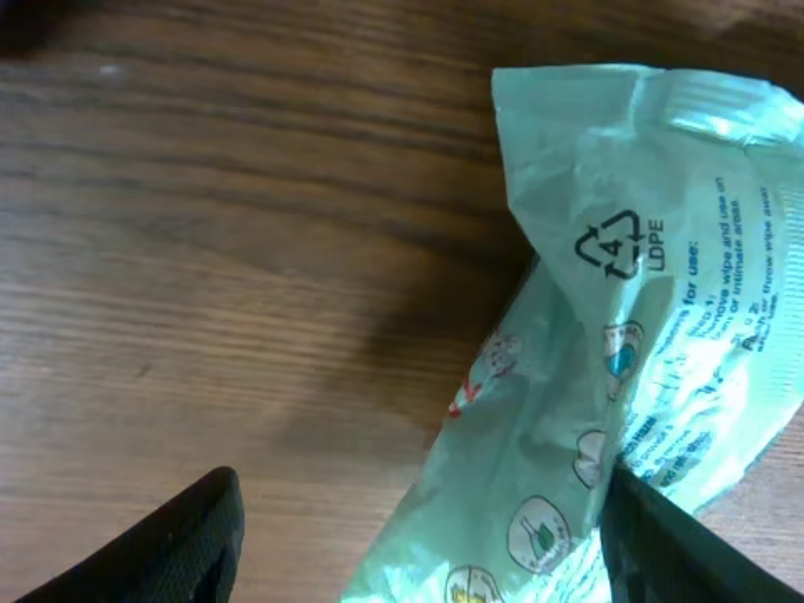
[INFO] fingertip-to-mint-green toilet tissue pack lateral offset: 4.3 cm right
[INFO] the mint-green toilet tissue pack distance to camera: 7.8 cm
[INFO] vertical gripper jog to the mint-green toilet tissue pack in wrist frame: 5.1 cm up
